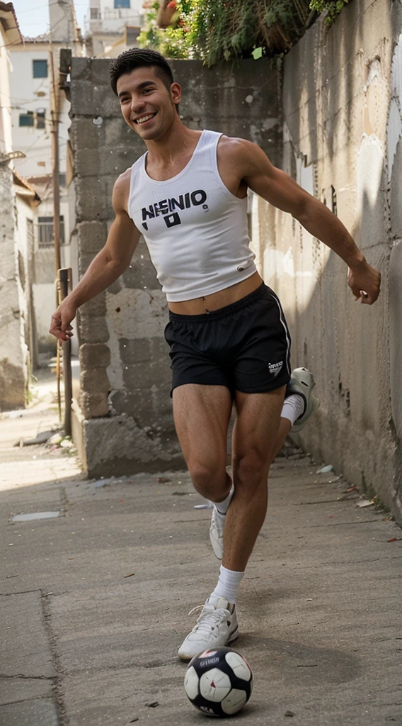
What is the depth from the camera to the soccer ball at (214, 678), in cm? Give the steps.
Opposite edges: (219, 648), (219, 717)
Actual span across the line of sight: about 20.0 cm
Apparent span = 717 - 648 = 69 px
Focal length: about 1710 px
Depth = focal length * actual span / apparent span = 1710 * 20.0 / 69 = 495.7 cm
